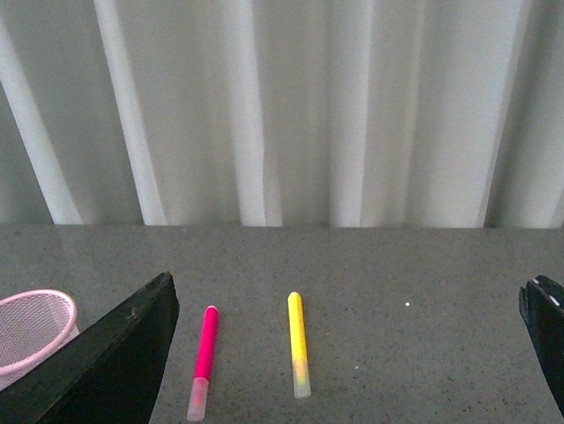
As viewed by the camera, the pink pen at column 203, row 359 sits, relative to the gripper fingers, on the left.
From the camera's view, relative to the cup at column 17, row 335, the pink pen at column 203, row 359 is on the right.
